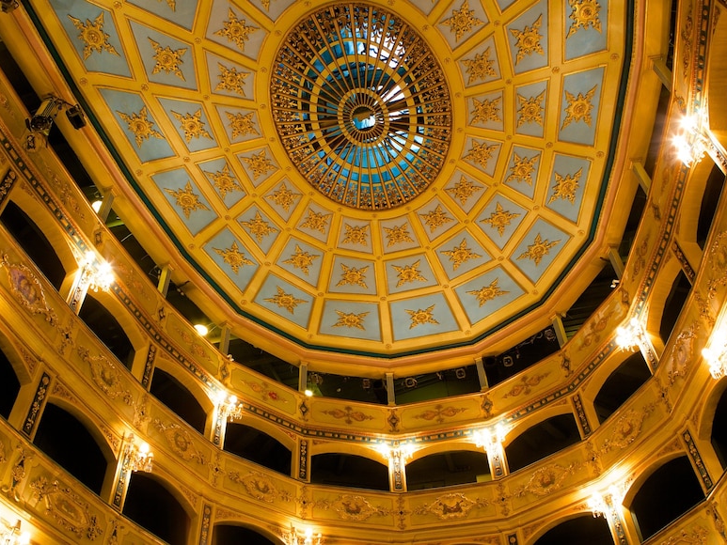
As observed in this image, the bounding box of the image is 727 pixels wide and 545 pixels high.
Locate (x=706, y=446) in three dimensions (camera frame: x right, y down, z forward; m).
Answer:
(6.20, 3.16, 11.43)

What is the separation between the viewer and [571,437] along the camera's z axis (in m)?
17.3

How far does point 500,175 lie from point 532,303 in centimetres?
392

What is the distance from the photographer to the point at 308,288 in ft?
62.5

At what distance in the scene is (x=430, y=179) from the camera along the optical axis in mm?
18402

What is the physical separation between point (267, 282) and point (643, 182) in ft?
34.6

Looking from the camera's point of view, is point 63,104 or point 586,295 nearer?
point 63,104

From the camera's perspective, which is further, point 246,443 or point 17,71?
point 246,443

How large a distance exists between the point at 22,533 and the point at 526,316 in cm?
1380

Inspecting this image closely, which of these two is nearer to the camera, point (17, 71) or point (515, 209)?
point (17, 71)

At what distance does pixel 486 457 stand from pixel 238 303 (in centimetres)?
860

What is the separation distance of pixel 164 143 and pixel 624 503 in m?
13.9

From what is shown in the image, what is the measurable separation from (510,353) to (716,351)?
812 centimetres

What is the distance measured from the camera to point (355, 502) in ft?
50.1

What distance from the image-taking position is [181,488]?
42.3 feet

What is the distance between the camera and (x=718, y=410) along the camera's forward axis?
1210cm

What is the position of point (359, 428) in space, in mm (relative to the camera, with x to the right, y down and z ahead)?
(-116, 4355, 17230)

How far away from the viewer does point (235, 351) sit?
59.6 ft

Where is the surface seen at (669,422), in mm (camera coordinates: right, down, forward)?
(6023, 2963, 12434)

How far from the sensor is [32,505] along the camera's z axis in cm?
950

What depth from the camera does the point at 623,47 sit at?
14.7 m
